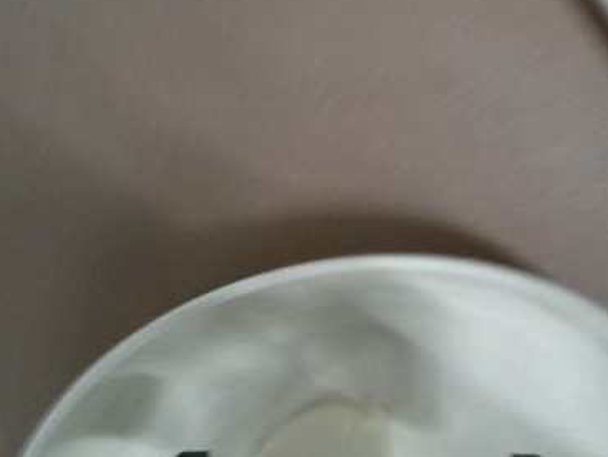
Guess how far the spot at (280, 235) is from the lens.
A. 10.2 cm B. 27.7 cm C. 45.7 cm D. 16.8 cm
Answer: D
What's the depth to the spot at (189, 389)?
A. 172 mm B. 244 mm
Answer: A
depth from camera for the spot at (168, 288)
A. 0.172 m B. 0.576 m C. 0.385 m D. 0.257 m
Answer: A
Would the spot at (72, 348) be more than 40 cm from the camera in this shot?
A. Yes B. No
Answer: B
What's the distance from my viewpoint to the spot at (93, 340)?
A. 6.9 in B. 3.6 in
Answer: A
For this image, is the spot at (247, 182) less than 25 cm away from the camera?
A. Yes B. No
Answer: A
